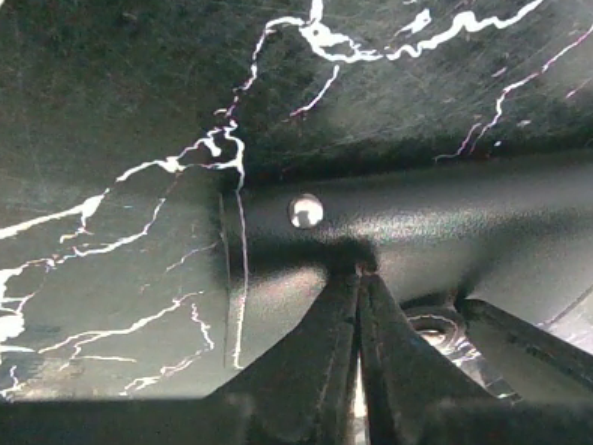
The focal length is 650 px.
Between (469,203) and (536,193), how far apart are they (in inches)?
0.61

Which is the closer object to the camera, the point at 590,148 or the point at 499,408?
the point at 499,408

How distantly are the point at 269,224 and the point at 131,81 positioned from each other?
0.132 feet

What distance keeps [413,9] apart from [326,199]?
0.143 ft

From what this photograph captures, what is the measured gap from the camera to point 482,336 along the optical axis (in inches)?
6.45

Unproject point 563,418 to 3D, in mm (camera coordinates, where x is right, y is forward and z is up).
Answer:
(14, 32, -10)

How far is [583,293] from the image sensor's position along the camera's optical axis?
177 mm

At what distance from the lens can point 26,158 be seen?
0.112 m

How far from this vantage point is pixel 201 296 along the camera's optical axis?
173 millimetres

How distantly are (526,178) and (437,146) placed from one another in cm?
2.1

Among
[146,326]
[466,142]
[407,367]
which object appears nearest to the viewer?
[407,367]

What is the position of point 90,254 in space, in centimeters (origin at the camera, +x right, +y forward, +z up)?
(-4.3, 14.3, -0.7)

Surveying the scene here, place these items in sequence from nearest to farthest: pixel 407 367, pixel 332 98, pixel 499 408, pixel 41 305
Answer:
pixel 499 408 < pixel 407 367 < pixel 332 98 < pixel 41 305

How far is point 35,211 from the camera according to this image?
0.126m

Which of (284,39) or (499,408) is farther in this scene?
(284,39)

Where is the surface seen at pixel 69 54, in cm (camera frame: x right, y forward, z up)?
(-3.2, 9.5, 2.4)

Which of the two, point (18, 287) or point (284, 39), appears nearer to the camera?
point (284, 39)

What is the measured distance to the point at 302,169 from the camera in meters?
0.131

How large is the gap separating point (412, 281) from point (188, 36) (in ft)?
0.272

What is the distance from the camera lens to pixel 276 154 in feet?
0.409

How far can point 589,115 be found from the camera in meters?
0.134

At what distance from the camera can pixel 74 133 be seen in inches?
4.28
